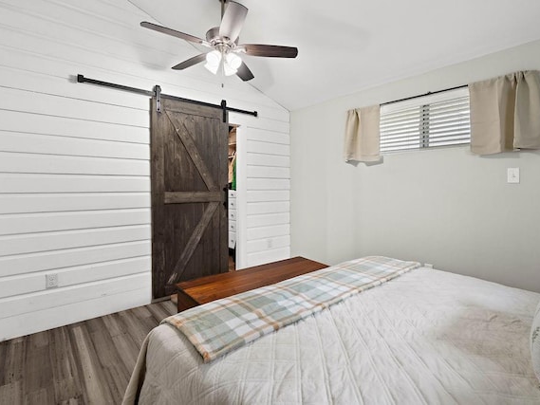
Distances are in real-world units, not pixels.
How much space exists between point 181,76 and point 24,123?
5.07 feet

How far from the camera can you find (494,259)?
2349 millimetres

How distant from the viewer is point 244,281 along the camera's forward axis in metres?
2.19

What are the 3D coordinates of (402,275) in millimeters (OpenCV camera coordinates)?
(934, 512, 1955)

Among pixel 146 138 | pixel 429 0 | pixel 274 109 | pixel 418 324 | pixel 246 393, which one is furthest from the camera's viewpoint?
pixel 274 109

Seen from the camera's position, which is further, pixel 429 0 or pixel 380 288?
pixel 429 0

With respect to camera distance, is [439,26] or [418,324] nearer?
[418,324]

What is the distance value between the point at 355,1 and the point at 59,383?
11.4 feet

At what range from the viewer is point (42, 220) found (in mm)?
2466

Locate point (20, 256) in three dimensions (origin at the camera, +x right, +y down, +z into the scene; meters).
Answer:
(-2.06, 0.45, 2.38)

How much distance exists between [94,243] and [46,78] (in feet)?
4.88

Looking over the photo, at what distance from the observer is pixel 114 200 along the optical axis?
9.22 ft

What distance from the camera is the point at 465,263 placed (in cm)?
251

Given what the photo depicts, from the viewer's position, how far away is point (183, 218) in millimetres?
3264

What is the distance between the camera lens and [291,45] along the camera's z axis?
2963 mm

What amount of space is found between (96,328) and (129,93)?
224cm

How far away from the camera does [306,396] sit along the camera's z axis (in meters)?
0.84

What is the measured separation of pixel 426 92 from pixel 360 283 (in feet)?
7.05

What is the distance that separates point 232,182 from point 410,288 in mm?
3631

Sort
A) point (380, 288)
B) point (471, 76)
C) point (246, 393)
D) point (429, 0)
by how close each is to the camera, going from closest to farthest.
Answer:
point (246, 393) → point (380, 288) → point (429, 0) → point (471, 76)

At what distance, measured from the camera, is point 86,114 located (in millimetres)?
2653

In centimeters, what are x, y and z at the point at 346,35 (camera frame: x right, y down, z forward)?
(74, -159, 267)

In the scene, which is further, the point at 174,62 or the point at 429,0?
the point at 174,62
